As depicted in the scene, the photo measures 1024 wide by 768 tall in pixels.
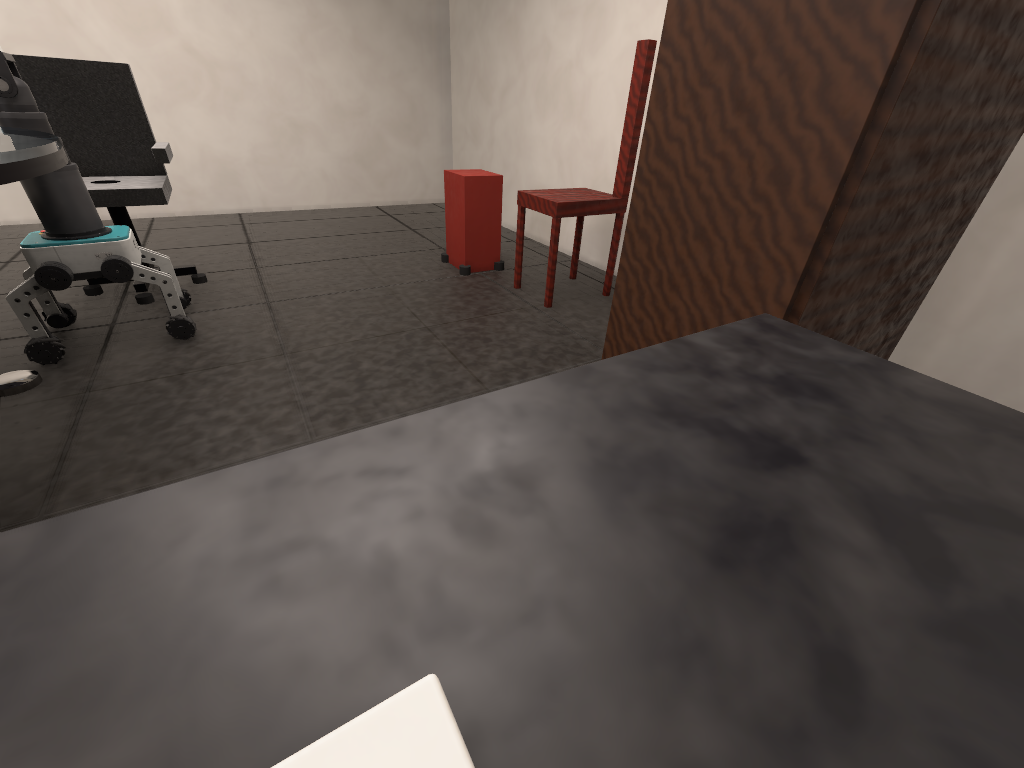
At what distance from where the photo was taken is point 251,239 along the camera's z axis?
120.36 inches

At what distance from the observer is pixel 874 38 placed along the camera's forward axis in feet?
1.986

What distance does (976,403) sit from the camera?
0.882ft

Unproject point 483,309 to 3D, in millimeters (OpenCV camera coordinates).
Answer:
(-146, -382, 2190)

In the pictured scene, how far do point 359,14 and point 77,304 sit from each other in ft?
10.345

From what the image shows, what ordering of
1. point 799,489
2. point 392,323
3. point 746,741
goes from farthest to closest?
point 392,323
point 799,489
point 746,741

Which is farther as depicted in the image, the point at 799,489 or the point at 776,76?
the point at 776,76

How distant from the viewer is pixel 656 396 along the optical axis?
25.7 cm

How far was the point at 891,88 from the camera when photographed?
0.617 metres

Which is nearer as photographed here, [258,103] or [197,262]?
[197,262]

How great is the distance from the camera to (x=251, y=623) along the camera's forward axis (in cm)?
13.5

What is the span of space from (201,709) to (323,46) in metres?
4.640

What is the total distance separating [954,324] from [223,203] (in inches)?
185.86

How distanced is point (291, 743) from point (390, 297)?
7.547ft

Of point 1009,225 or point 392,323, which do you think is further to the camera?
point 392,323

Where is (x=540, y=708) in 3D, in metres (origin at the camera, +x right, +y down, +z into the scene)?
(0.008, 0.091, 0.119)

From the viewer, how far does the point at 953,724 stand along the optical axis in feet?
0.397

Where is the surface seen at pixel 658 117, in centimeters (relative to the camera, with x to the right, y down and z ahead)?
(31.7, -57.7, 92.5)

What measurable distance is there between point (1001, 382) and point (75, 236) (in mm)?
3212

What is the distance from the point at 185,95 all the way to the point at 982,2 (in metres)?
4.378

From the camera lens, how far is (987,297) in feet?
4.530

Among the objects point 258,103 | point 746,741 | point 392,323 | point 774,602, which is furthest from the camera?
point 258,103

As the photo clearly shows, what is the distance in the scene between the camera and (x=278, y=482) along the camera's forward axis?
185 mm
